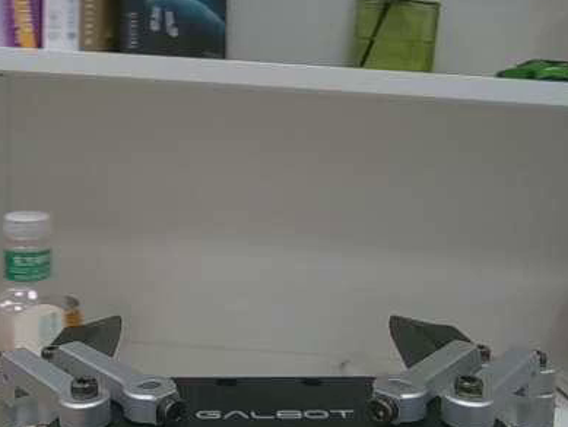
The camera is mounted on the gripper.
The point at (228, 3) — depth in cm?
around 63 cm

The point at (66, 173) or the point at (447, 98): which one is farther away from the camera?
the point at (66, 173)

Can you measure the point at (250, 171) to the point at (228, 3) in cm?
around 19 cm

